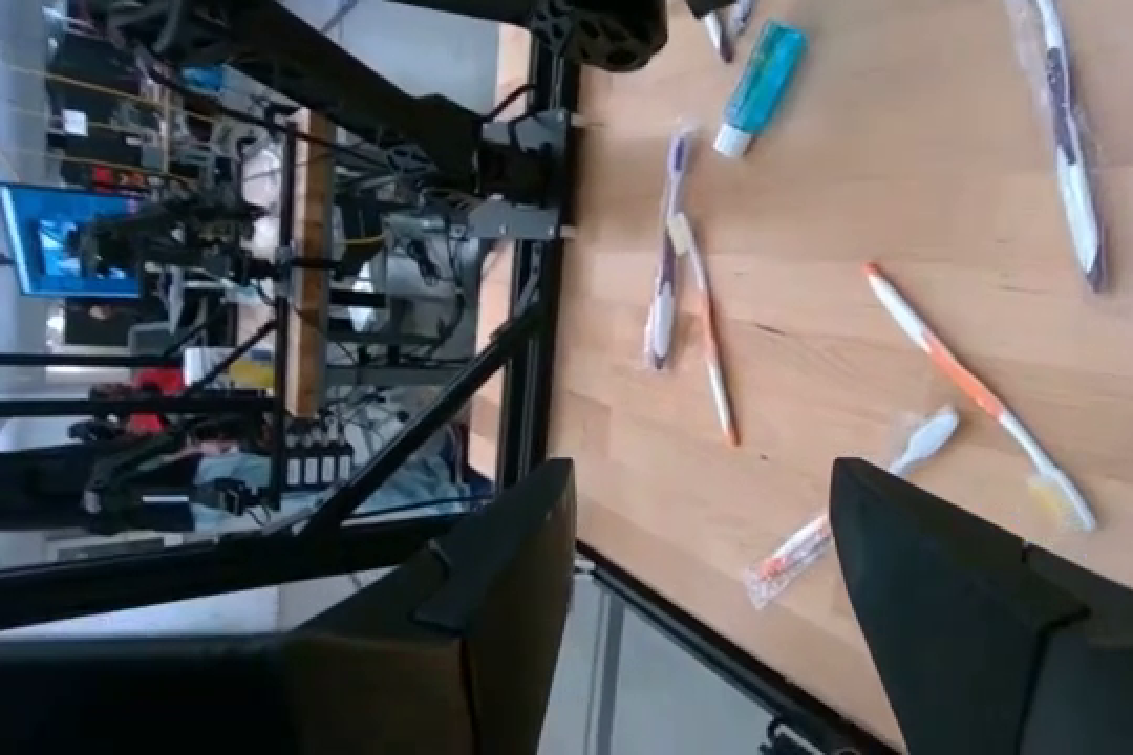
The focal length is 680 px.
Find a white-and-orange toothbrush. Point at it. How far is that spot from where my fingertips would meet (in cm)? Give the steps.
Where the fingertips would meet: pixel (712, 487), depth: about 10.9 cm
White-and-orange toothbrush: pixel (1054, 489), depth: about 32.6 cm
Forward = object depth - fingertip depth = 32.6 - 10.9 = 21.7 cm
Right of the fingertips: about 18.6 cm
Down from the fingertips: about 3.8 cm
Distance = sqrt(forward^2 + right^2 + down^2) = sqrt(21.7^2 + 18.6^2 + 3.8^2) = 28.8 cm
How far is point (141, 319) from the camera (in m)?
3.174
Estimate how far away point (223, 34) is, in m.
0.393
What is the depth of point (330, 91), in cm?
47.6
